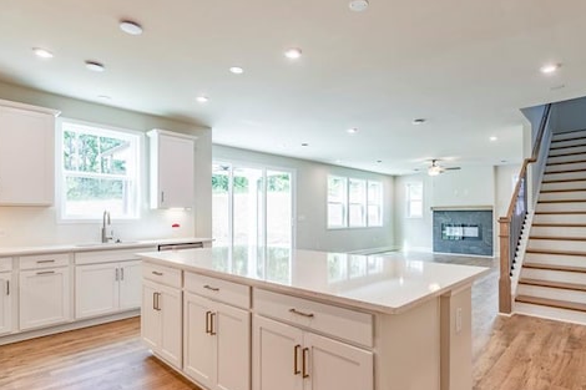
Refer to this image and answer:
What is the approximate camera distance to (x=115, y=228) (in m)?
4.72

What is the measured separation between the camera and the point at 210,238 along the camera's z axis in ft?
17.9

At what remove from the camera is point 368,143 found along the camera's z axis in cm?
692

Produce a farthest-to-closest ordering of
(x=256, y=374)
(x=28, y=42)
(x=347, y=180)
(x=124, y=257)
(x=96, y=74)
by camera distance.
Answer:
(x=347, y=180) → (x=124, y=257) → (x=96, y=74) → (x=28, y=42) → (x=256, y=374)

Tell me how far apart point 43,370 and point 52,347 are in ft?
1.98

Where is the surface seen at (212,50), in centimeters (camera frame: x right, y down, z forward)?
(-67, -122, 307)

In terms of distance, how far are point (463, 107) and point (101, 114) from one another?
4624mm

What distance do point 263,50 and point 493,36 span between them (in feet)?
5.98

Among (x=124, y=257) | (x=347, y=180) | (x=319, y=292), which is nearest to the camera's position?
(x=319, y=292)

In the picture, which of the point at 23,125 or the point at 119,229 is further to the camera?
the point at 119,229

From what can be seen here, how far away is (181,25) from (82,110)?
2.54 m

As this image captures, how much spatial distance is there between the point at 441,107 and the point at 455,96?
422 millimetres

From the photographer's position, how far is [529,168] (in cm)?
554

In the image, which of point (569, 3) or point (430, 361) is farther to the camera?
point (569, 3)

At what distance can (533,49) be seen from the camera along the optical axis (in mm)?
2889

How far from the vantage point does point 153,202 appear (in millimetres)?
4885

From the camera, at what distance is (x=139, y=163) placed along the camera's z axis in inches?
195

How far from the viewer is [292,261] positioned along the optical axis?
2645 mm

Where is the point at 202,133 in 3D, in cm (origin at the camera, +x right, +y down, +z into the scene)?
(-142, -96, 572)

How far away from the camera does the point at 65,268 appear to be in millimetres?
3904

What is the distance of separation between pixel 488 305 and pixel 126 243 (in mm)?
4665

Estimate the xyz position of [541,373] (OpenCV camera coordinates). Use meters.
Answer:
(1.95, 1.39, 2.64)
